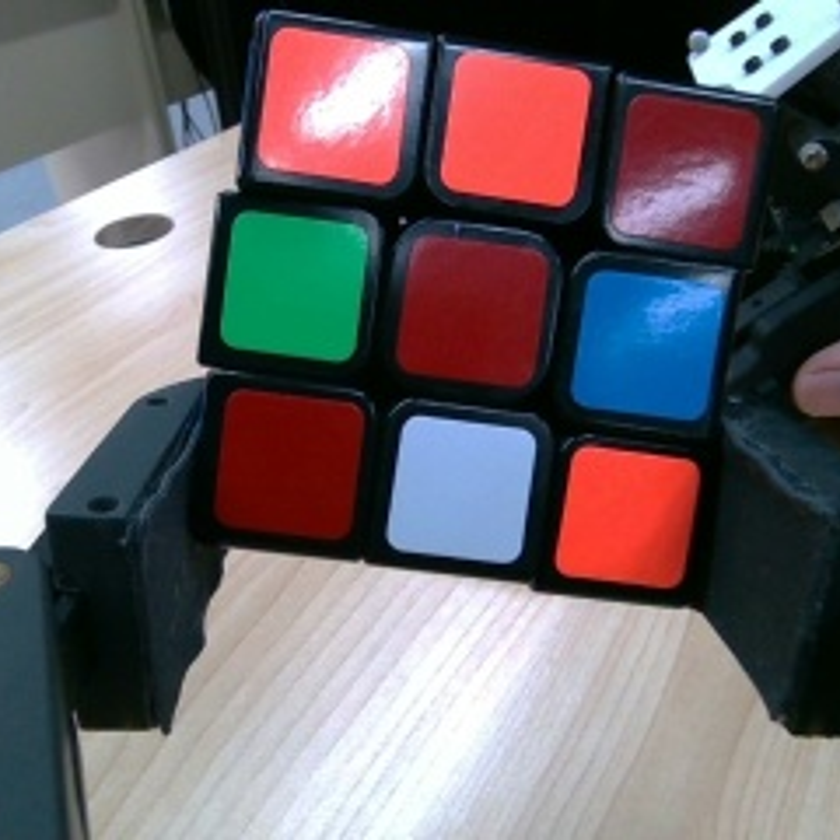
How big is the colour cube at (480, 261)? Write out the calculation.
True size ≈ 6.1 cm
Endpoints: (434, 568), (513, 49)
Size in the image = √((513 − 434)² + (568 − 49)²) = 525 px
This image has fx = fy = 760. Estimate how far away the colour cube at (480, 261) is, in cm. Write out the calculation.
Depth = focal length × true size ÷ size in the image = 760 × 6.1 ÷ 525 = 8.8 cm
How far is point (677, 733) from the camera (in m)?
0.192
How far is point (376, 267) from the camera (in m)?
0.088
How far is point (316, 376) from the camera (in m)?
0.090
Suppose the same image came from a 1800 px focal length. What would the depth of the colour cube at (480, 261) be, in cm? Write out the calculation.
Depth = focal length × true size ÷ size in the image = 1800 × 6.1 ÷ 525 = 20.9 cm
